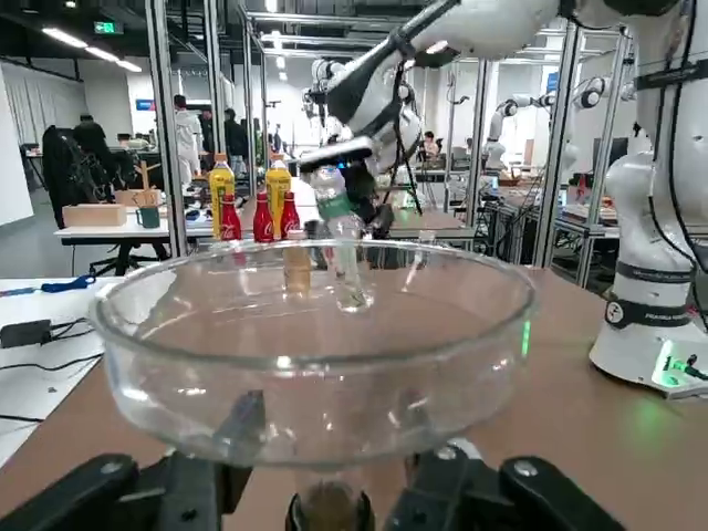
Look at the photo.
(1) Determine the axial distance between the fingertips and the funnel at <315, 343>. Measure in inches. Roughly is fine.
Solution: 1
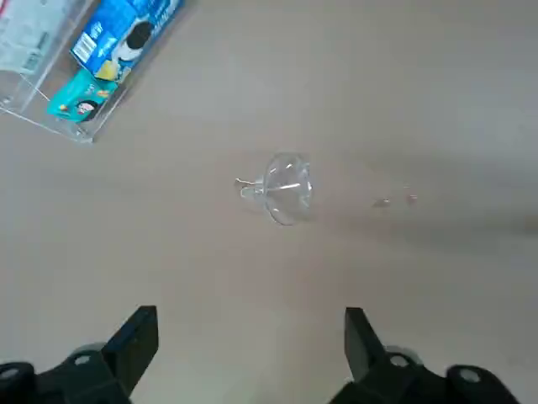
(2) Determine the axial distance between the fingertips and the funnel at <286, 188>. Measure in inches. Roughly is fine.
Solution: 16
